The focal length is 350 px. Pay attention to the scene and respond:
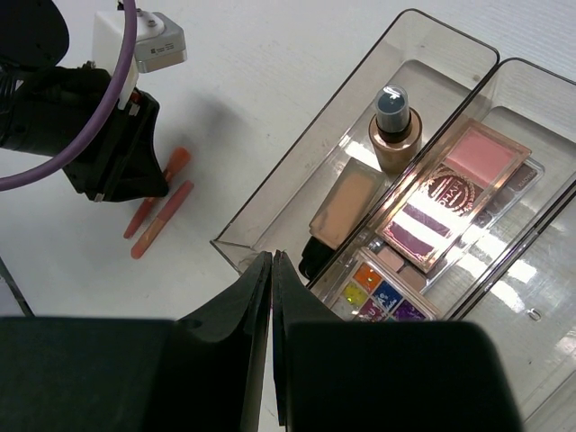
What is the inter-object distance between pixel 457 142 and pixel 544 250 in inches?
3.84

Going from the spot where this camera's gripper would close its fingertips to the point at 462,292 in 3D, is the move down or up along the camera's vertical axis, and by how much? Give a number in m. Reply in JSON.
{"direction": "down", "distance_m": 0.036}

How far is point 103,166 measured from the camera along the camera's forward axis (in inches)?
11.02

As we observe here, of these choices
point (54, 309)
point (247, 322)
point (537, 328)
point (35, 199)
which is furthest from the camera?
point (35, 199)

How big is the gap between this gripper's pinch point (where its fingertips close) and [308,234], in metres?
0.16

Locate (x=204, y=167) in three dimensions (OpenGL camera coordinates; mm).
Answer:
(-87, 56, -366)

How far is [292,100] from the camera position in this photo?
0.34 meters

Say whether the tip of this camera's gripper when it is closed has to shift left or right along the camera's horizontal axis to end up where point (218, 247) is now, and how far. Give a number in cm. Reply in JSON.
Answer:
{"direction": "left", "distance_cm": 4.6}

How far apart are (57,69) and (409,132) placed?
0.25m

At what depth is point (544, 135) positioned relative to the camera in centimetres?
25.7

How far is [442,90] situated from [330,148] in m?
0.10

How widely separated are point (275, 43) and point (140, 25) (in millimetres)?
152

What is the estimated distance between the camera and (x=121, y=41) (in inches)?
9.62

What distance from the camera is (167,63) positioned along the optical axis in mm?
270

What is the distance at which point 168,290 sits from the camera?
14.02 inches

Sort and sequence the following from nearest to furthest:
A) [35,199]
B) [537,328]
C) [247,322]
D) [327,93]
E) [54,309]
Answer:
[247,322], [537,328], [327,93], [54,309], [35,199]

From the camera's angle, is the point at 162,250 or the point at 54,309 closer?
the point at 162,250

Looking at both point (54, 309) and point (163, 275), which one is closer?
point (163, 275)

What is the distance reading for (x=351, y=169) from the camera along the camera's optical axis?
0.27 metres

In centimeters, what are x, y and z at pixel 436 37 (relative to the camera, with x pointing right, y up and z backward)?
(10.9, 13.5, -25.6)

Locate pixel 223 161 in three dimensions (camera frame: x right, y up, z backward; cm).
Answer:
(-6.6, 6.1, -35.9)

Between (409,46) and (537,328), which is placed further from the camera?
(409,46)

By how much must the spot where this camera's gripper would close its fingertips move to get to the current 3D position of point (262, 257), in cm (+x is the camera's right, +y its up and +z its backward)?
(-0.4, 0.2, 1.1)

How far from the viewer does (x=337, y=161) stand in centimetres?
31.3

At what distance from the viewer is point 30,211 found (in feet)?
1.51

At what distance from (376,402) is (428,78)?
318mm

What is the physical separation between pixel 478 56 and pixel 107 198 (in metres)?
0.31
